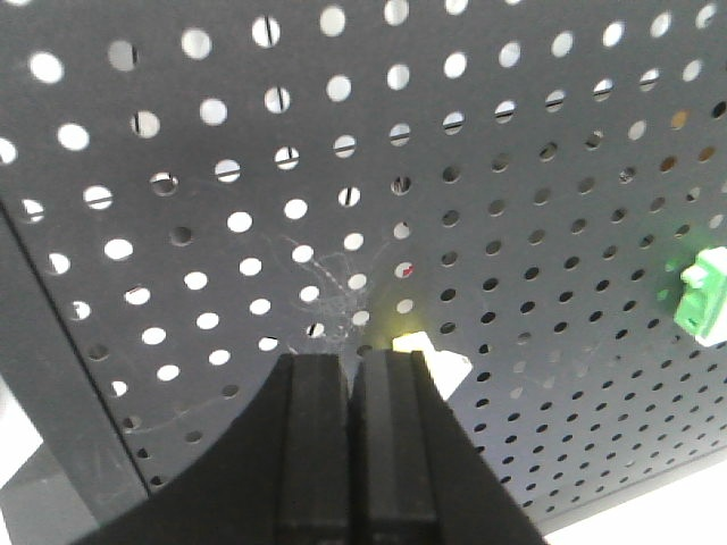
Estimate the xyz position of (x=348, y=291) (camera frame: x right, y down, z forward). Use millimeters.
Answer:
(-1, 14, 182)

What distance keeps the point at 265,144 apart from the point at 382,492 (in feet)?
0.329

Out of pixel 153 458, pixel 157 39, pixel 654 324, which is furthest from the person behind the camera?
pixel 654 324

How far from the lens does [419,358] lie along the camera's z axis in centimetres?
10.9

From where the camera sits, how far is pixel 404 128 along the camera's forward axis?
15.7 centimetres

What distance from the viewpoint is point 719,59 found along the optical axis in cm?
17.6

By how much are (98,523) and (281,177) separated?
0.494ft

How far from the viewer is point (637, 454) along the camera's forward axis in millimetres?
300

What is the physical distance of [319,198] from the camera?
161 mm

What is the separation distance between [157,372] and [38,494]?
0.161m

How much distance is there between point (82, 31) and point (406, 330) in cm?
13.3

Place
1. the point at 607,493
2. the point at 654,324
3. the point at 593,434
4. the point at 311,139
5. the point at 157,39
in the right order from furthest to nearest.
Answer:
1. the point at 607,493
2. the point at 593,434
3. the point at 654,324
4. the point at 311,139
5. the point at 157,39

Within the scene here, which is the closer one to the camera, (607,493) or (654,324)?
(654,324)

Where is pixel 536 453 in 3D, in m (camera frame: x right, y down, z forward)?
(0.088, 0.097, 0.266)

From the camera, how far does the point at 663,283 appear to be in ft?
0.739

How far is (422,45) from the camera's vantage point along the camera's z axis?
146 millimetres

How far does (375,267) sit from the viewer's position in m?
0.180

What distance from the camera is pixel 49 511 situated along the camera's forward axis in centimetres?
27.8

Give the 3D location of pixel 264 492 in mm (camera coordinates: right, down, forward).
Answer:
(-11, 30, 69)

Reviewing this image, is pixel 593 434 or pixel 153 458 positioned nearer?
pixel 153 458

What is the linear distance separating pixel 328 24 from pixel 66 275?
9.6cm

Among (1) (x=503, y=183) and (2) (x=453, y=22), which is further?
(1) (x=503, y=183)

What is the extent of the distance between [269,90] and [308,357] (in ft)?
0.236
